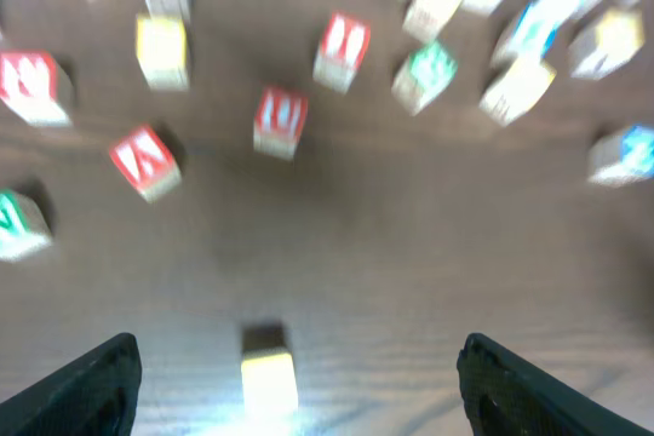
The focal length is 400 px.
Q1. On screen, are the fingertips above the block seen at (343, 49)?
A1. no

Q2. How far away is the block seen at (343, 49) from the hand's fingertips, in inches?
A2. 9.3 in

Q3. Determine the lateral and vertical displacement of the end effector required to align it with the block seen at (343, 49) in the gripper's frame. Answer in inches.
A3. right 1.3 in, up 2.3 in

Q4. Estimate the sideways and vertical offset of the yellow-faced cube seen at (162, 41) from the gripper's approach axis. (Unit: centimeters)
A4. left 8.6 cm, up 6.4 cm

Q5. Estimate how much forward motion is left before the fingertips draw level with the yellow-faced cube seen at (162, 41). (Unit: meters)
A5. 0.209 m

